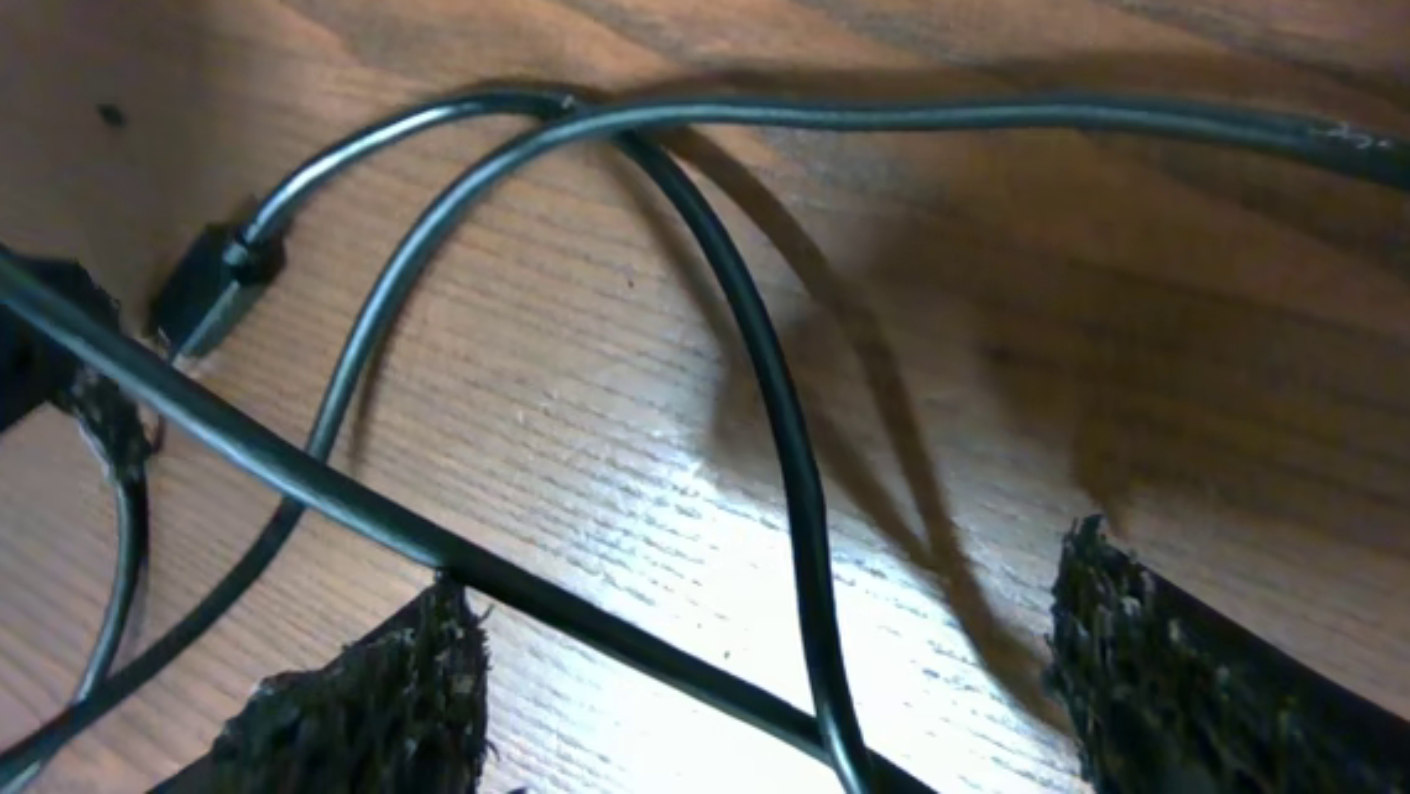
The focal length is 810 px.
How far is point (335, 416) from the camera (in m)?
0.15
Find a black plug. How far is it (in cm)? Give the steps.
Position in the image: (226, 270)
Edges: (181, 260), (244, 312)
Size in the image = sqrt((244 - 181)^2 + (312 - 260)^2) = 82 px
Actual size ≈ 1.6 cm
Distance from the camera = focal length * actual size / size in the image = 810 * 1.6 / 82 = 15.8 cm
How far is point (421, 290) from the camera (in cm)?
14.6
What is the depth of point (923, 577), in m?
0.12
